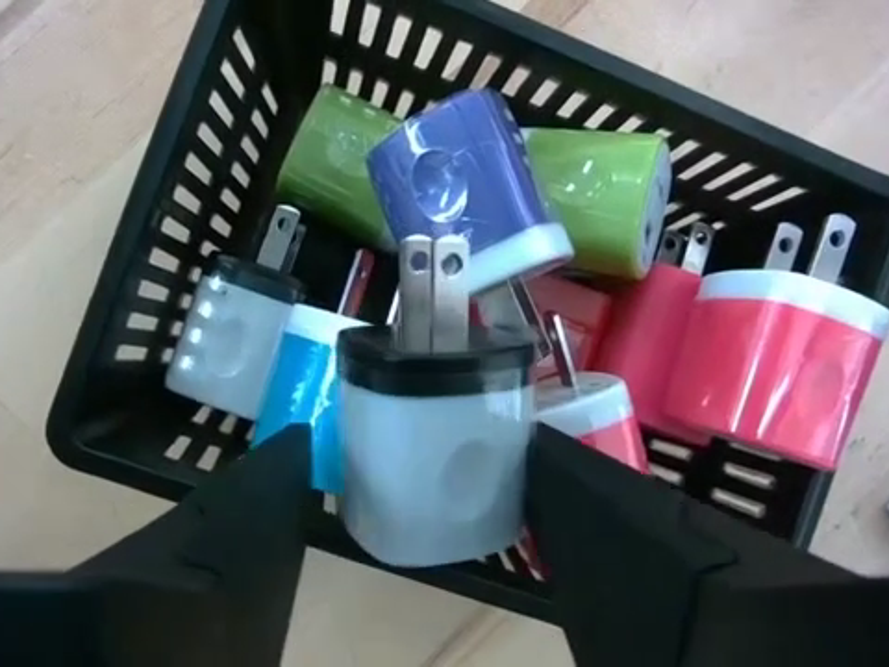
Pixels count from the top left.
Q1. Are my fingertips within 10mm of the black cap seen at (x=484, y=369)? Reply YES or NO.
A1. NO

